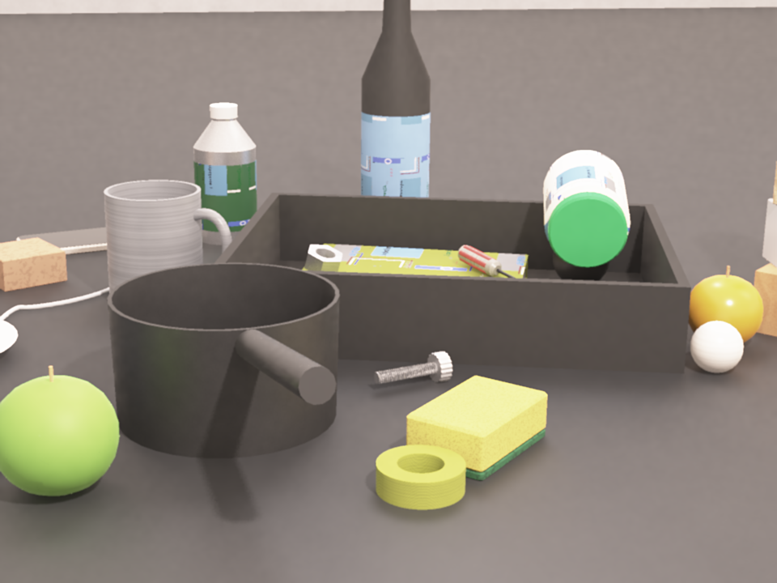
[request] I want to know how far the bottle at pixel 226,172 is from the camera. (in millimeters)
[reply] The camera is 1431 millimetres from the bottle at pixel 226,172.
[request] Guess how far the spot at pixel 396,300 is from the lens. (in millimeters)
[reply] 1081 millimetres, roughly.
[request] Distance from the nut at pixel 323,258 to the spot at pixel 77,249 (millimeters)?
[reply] ~332 millimetres
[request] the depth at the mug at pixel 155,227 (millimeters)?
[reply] Around 1198 millimetres.
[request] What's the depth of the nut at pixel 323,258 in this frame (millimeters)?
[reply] 1229 millimetres.
